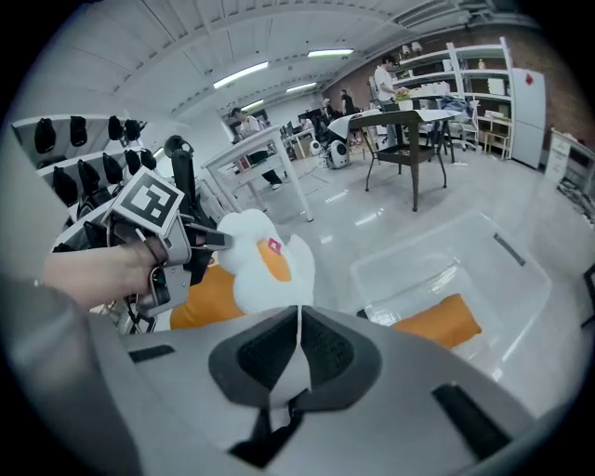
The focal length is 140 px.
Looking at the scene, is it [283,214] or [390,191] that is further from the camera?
[283,214]

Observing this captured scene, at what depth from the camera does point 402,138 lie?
1.02 meters

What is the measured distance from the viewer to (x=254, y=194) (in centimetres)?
170.4

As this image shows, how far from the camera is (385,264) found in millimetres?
414

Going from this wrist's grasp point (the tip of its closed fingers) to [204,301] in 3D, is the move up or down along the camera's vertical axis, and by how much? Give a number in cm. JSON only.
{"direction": "down", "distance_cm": 19.9}

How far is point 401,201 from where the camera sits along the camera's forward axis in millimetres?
997

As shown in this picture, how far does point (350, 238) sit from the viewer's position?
0.92 metres

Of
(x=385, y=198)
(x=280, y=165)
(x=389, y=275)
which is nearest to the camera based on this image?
(x=389, y=275)

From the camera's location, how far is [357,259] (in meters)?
0.77

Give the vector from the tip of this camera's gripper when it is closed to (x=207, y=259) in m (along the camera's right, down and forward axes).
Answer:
(-0.147, -0.016, 0.101)

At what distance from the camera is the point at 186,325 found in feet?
1.46

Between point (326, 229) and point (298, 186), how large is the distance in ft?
1.30

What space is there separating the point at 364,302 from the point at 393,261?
185 millimetres

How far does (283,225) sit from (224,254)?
1163mm

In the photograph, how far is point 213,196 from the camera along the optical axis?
5.816ft

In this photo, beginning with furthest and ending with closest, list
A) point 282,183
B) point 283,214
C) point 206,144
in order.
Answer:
point 206,144
point 282,183
point 283,214

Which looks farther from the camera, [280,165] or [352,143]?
[352,143]

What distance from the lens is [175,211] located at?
0.13 meters

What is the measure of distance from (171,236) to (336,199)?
1412mm

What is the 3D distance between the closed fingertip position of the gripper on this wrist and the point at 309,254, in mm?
463

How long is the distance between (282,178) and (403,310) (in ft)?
10.09

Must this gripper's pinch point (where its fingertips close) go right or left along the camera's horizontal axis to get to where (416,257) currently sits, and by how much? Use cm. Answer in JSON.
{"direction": "right", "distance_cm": 40.6}

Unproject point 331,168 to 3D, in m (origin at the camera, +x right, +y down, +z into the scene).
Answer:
(0.526, -1.169, 2.226)

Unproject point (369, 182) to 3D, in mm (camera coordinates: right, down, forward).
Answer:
(765, -608, 1413)

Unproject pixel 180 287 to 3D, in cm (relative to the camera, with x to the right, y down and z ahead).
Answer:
(-14.9, 6.3, 13.9)

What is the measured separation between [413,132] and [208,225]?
152.6cm

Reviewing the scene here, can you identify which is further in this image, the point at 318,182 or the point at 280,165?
the point at 318,182
